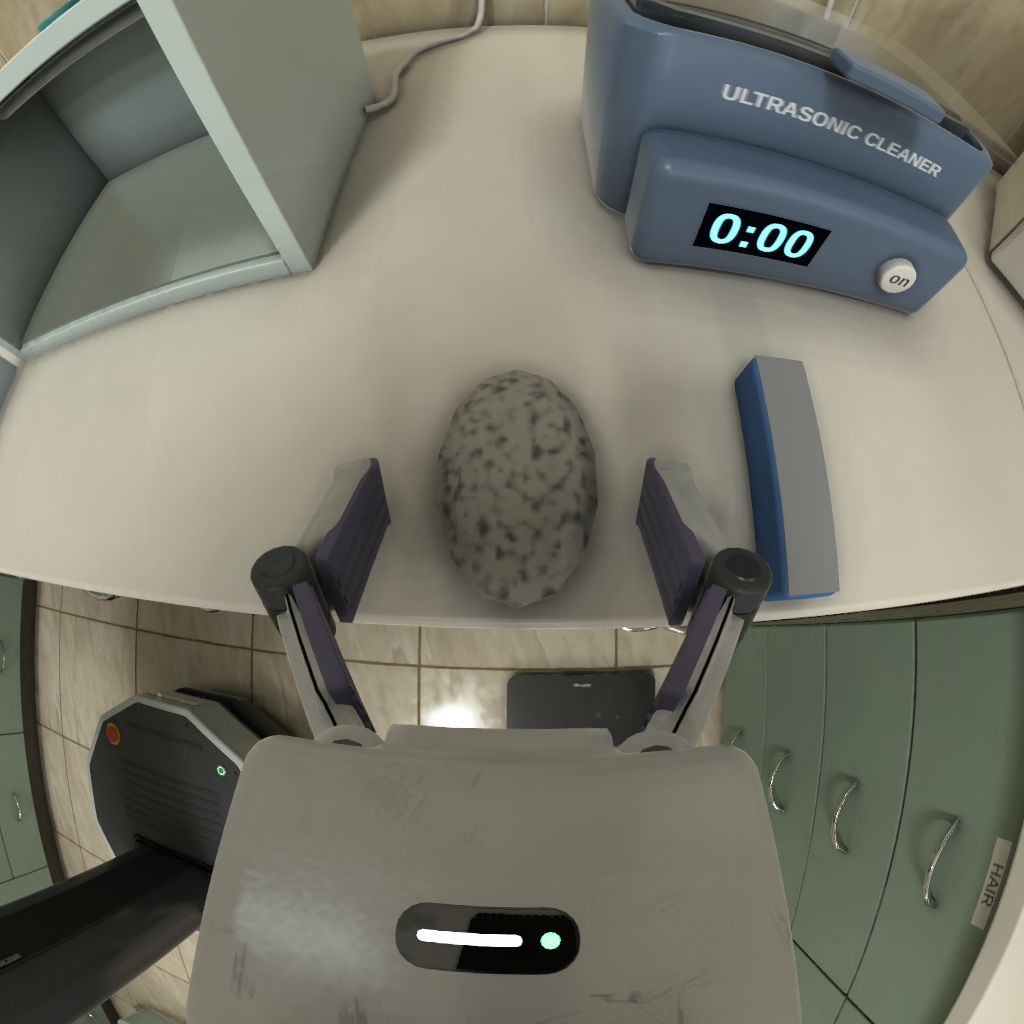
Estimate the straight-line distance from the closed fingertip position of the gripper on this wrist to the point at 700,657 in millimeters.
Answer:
74

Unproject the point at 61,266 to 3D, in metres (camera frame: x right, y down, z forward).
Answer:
(-0.345, -0.188, 0.203)

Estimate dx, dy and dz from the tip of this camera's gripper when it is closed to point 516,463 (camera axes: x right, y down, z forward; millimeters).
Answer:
(1, -12, 3)

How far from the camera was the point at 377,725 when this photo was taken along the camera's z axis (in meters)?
0.89

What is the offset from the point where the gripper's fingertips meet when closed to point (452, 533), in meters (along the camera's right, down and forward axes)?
(-0.018, 0.009, 0.005)

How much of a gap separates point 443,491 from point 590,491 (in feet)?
0.15

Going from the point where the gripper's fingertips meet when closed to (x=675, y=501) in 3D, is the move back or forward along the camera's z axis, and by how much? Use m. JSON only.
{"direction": "back", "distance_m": 0.021}

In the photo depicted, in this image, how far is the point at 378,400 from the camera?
176 millimetres

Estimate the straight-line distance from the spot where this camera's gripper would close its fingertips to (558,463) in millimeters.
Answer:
18

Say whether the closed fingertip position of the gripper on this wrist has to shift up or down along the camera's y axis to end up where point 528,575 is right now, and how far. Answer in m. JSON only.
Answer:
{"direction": "down", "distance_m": 0.021}

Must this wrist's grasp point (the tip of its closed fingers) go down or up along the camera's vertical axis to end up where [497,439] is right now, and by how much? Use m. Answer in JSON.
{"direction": "up", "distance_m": 0.019}

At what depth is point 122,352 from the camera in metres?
0.19

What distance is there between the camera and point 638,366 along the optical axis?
0.18 meters

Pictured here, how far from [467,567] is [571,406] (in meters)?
0.06

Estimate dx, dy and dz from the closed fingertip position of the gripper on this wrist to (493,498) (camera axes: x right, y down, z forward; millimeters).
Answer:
(-5, -1, 1)

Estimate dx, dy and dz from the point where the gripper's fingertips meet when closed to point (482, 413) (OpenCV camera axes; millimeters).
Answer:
(-9, -28, 7)

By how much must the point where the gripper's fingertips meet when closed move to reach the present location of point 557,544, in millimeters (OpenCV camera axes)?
(13, 12, -1)

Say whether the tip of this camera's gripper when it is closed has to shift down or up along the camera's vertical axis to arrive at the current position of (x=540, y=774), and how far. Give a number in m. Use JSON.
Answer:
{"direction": "down", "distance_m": 0.034}

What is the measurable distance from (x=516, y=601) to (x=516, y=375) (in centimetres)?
7.4

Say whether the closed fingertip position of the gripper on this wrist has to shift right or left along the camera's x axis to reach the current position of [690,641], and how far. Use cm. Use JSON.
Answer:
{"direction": "right", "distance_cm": 3.4}
